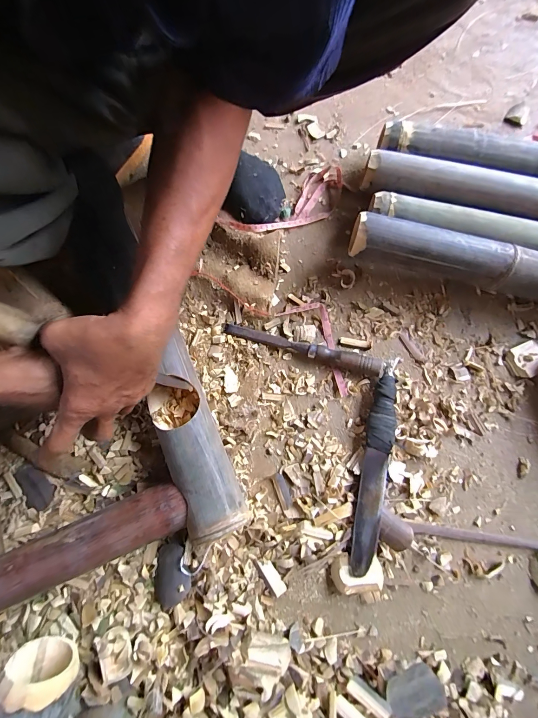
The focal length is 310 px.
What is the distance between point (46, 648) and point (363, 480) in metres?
0.391

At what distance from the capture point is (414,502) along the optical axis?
0.419m

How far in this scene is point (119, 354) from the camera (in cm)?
25.5

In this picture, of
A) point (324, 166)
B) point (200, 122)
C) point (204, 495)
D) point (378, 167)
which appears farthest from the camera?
point (324, 166)

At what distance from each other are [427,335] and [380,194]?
0.219 metres

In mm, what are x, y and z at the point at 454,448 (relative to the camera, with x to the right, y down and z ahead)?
(260, 125, 437)

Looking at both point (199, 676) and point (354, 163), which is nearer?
point (199, 676)

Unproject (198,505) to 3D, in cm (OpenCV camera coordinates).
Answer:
(-8.2, 17.0, 36.1)

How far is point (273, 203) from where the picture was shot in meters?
0.514

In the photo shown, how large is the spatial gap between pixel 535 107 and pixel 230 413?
2.492ft

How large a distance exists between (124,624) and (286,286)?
50.4 centimetres

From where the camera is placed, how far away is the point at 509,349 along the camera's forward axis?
458 mm

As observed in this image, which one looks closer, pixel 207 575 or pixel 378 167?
pixel 207 575

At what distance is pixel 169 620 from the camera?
38.5 cm

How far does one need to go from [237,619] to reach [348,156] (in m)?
0.726

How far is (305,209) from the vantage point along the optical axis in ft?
1.740

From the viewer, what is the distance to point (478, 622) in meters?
0.386

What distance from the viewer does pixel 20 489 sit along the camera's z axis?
43.6cm

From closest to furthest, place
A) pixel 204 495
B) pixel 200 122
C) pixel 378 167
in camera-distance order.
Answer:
pixel 200 122
pixel 204 495
pixel 378 167

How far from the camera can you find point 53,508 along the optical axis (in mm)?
428

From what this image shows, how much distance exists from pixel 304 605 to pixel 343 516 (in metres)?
0.121

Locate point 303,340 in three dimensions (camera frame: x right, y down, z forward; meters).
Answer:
(0.053, -0.028, 0.481)
